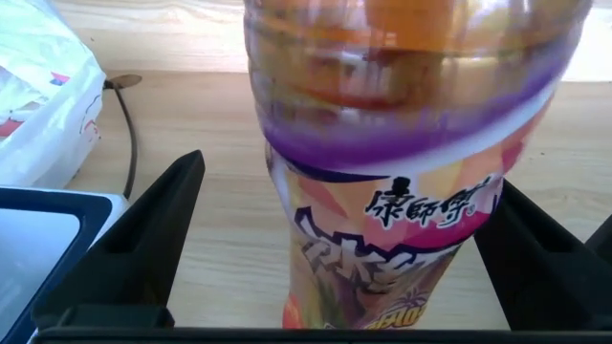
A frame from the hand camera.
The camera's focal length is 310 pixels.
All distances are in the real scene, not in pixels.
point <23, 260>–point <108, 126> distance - 24 cm
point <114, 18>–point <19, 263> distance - 40 cm
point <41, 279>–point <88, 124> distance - 17 cm
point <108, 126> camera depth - 34 cm
